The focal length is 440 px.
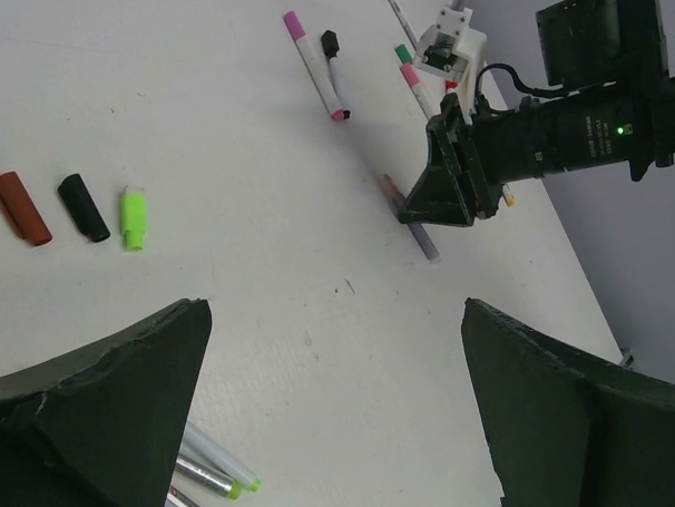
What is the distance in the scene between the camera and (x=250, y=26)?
0.41 meters

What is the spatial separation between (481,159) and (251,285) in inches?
8.22

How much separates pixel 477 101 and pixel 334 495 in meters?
0.32

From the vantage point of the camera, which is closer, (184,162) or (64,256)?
(64,256)

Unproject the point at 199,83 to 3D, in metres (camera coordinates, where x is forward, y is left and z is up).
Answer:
(0.350, 0.111, 0.137)

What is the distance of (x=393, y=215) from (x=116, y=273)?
10.57 inches

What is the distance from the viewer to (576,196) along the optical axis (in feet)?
2.33

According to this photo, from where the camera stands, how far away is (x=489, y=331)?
12.2cm

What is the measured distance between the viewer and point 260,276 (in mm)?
321

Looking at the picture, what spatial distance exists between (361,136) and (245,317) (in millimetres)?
242

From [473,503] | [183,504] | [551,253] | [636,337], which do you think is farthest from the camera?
[636,337]

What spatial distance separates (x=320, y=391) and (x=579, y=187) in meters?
0.59

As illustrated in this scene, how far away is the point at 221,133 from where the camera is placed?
345 mm

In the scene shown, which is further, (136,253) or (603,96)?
(603,96)

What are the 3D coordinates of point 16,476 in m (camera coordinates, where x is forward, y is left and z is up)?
(0.063, 0.047, -0.033)

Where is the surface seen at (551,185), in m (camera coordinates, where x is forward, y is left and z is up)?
(0.731, -0.359, 0.114)

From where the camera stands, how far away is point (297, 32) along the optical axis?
44.0 cm

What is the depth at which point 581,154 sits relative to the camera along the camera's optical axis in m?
0.32

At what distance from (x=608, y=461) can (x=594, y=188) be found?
734 millimetres

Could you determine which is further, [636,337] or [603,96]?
[636,337]

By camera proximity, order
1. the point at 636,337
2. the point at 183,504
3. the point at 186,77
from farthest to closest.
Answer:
the point at 636,337
the point at 186,77
the point at 183,504

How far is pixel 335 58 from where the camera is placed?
0.46 metres

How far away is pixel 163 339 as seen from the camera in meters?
0.11
